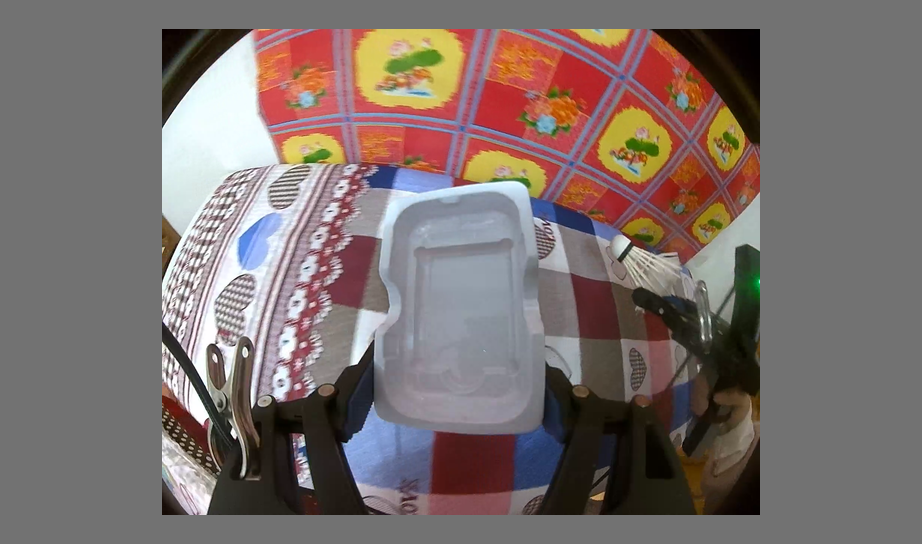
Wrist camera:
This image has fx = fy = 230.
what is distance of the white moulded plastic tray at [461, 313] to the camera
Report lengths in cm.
Approx. 10.2 centimetres.
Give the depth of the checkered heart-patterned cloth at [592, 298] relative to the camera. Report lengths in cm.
Approx. 23.9 centimetres.
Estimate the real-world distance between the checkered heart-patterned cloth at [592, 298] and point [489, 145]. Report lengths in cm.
Approx. 22.5 centimetres.
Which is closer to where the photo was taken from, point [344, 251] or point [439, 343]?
Point [439, 343].
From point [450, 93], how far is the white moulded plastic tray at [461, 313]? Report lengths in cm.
Approx. 23.2 centimetres.
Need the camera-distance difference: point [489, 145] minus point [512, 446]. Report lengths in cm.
Approx. 8.3 centimetres.
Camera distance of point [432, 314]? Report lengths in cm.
Approx. 10.2 centimetres.
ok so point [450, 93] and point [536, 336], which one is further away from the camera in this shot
Point [450, 93].
